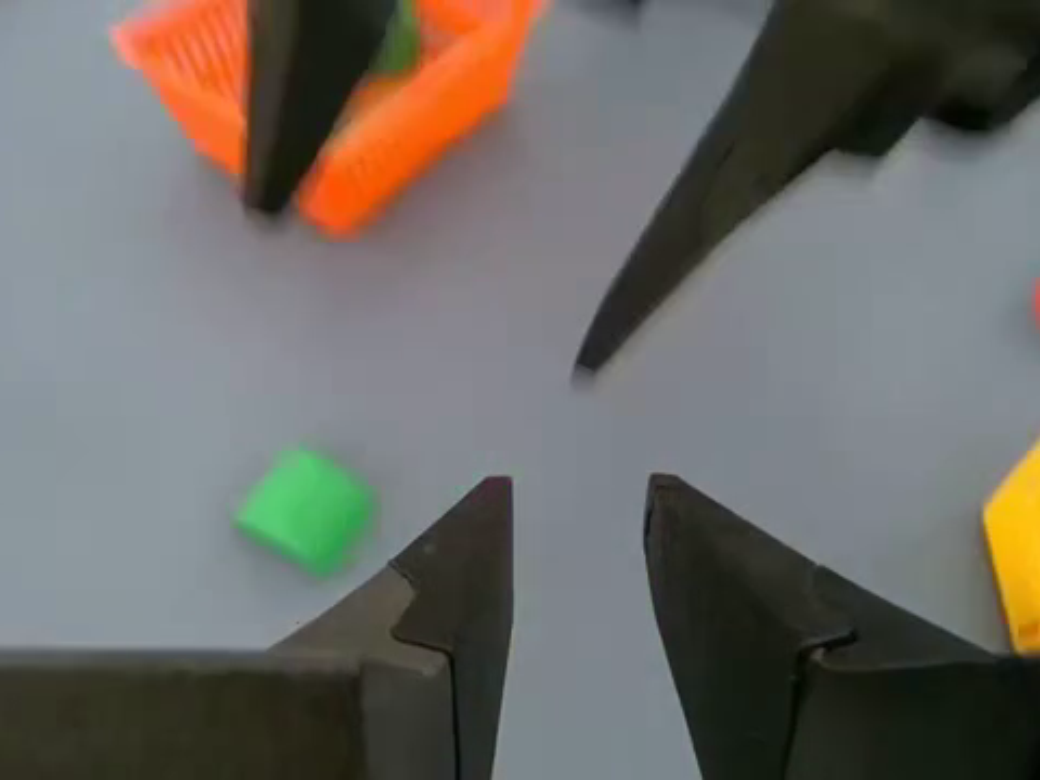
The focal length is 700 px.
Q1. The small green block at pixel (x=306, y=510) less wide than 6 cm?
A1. Yes

